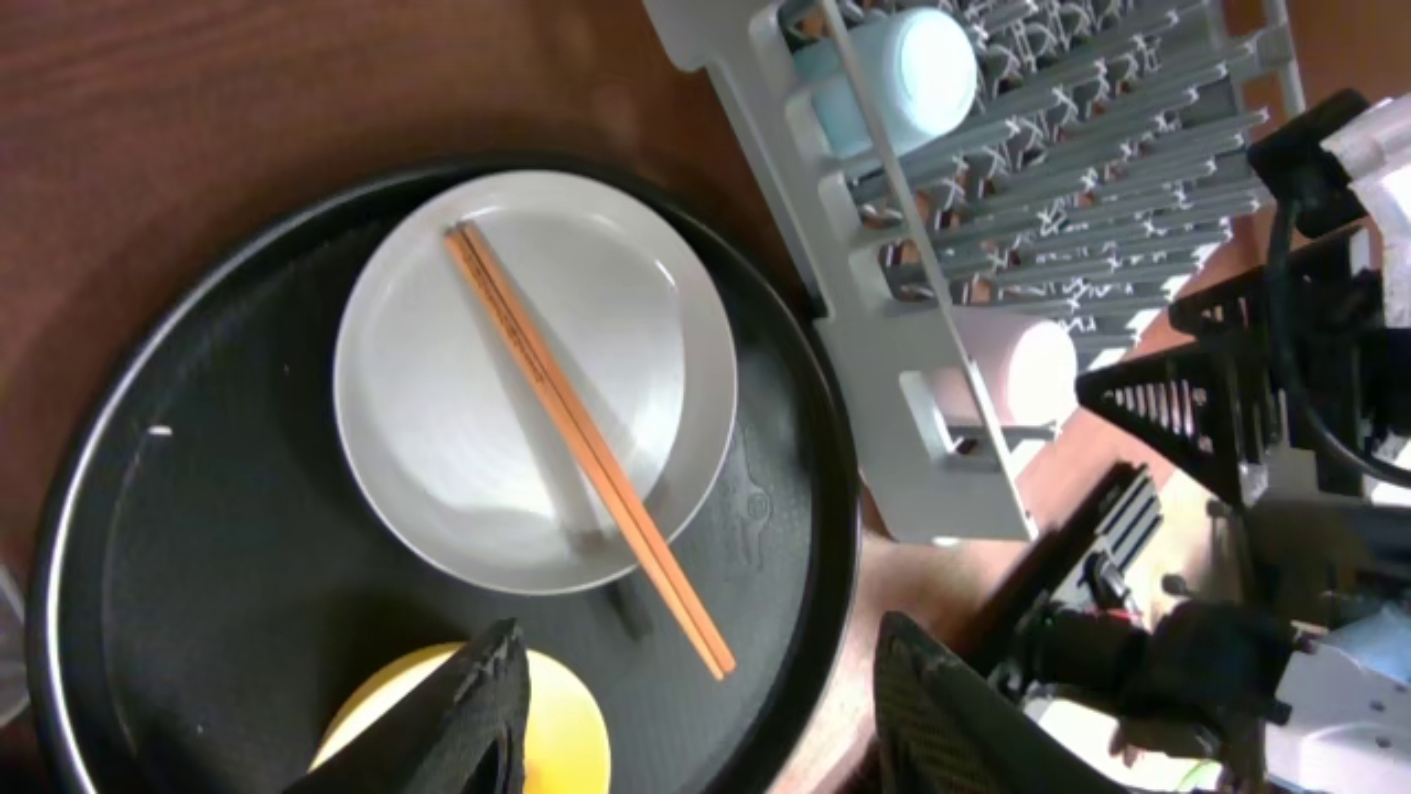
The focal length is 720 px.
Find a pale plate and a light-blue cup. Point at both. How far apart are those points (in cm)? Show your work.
Pale plate: pixel (472, 481), depth ≈ 31.9 cm
Light-blue cup: pixel (913, 45), depth ≈ 32.4 cm
Gap across the image ≈ 28.0 cm
Depth gap = 32.4 - 31.9 = 0.5 cm
Distance = √(gap across the image² + depth gap²) = √(28.0² + 0.5²) = 28.0 cm
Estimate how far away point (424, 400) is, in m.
0.307
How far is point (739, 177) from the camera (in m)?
0.402
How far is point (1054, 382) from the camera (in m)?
0.380
